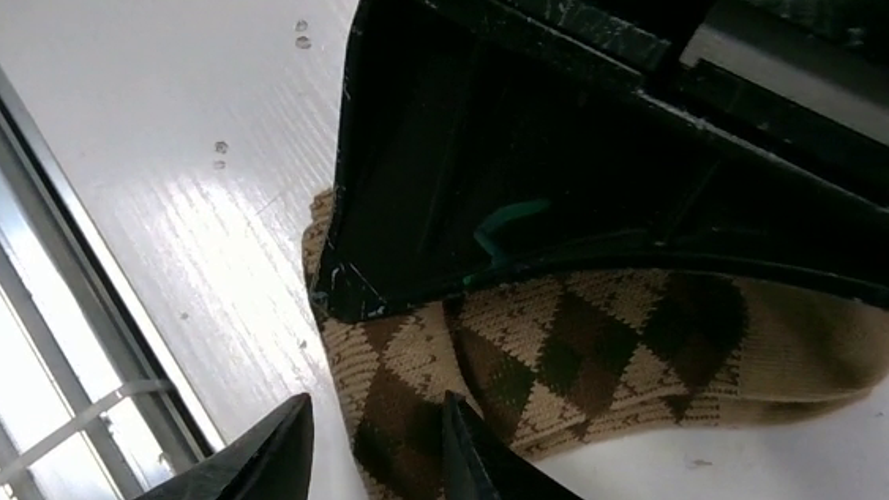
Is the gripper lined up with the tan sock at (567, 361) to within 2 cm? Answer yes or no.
no
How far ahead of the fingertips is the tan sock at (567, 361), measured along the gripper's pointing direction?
It's 1.7 cm.
